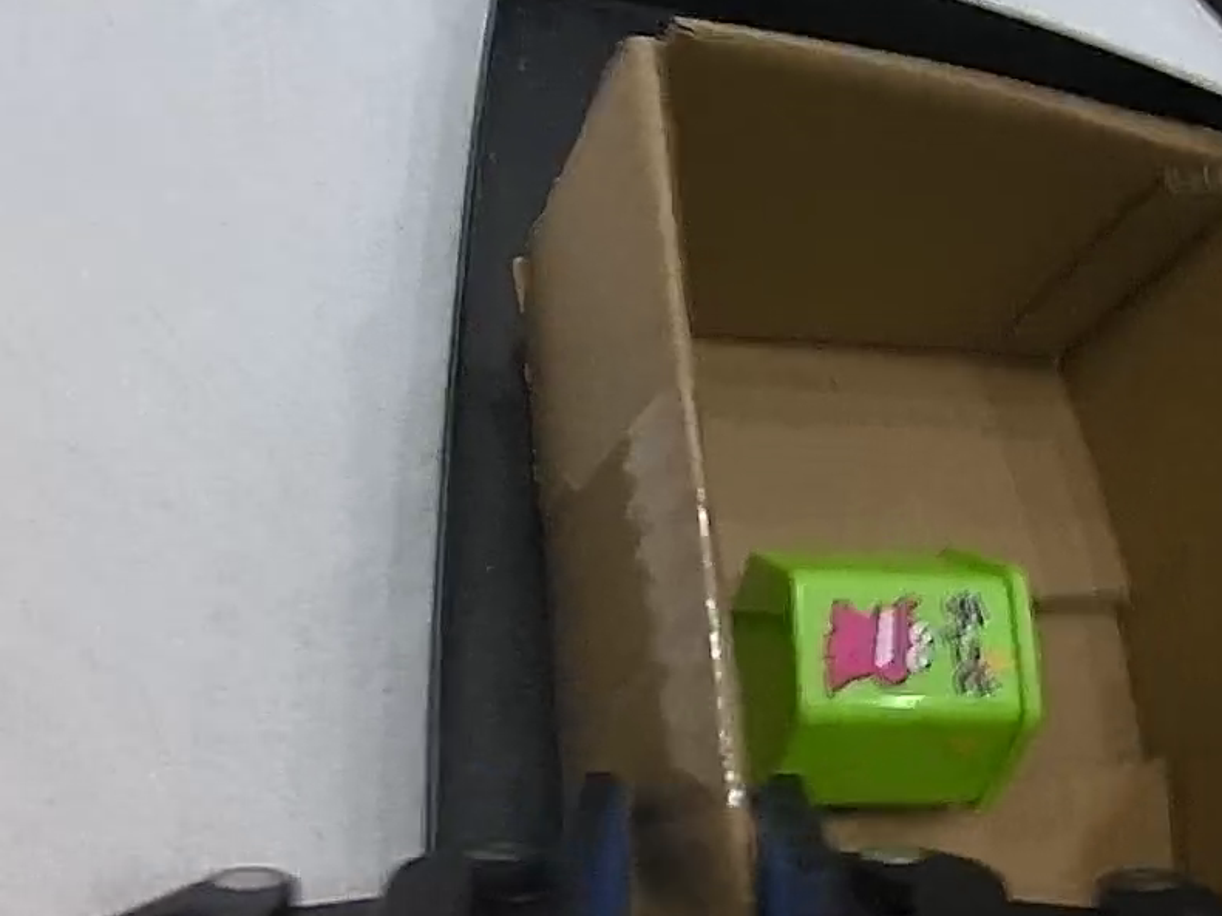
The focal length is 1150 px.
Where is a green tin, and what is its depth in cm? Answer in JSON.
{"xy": [889, 681], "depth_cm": 19.6}
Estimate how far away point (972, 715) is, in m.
0.198
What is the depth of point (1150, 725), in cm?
25.3
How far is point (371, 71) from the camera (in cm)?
28.0
